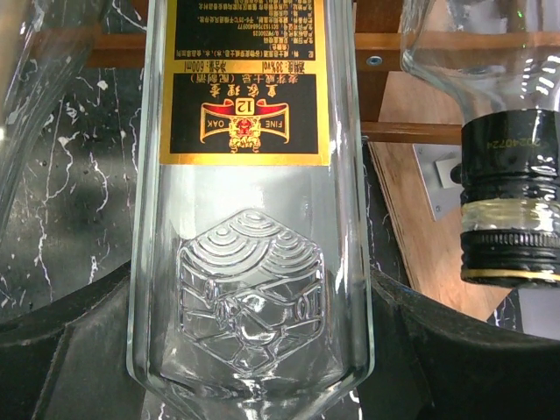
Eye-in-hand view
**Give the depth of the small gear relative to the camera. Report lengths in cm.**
I can't spot any small gear.

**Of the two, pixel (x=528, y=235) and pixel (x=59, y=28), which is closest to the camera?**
Pixel (x=528, y=235).

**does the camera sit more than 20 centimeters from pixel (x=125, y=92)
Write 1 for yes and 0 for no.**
1

